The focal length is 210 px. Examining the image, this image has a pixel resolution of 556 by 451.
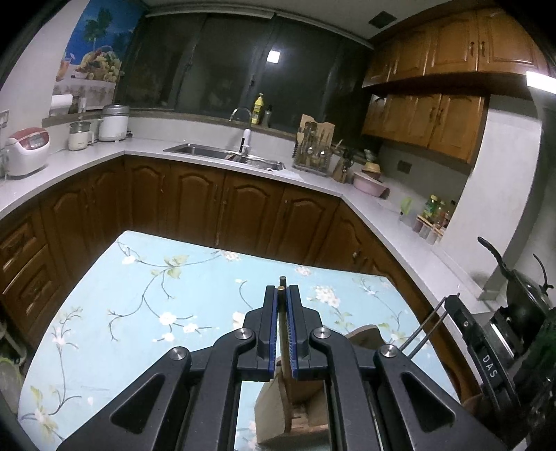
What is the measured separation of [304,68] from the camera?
55.86 inches

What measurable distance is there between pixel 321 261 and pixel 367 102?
150.8 centimetres

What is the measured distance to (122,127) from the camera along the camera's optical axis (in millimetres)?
1137

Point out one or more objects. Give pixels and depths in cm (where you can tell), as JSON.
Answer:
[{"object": "utensil rack", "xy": [314, 146], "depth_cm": 146.6}, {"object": "wooden utensil holder", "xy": [365, 338], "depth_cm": 16.8}, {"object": "black kettle", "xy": [524, 298]}, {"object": "wooden chopstick", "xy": [282, 279]}, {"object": "sink", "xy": [222, 152], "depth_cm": 145.4}, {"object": "rice cooker", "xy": [25, 149]}]

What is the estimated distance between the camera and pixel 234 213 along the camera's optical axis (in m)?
1.279

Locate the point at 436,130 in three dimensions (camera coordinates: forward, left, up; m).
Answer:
(0.803, -0.821, 0.572)

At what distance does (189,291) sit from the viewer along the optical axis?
36.5cm

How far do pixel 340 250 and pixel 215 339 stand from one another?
98.9 cm

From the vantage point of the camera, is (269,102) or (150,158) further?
(269,102)

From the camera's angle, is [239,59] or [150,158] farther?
[239,59]

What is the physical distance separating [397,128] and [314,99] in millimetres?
787

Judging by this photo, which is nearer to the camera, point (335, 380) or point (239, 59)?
point (335, 380)

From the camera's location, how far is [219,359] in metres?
0.062

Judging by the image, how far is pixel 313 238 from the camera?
142.5 centimetres

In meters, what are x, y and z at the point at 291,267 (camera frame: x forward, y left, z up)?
(0.525, -0.023, -0.073)

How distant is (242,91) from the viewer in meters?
1.480

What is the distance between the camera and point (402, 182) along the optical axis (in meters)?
1.453

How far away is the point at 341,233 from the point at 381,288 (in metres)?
0.679
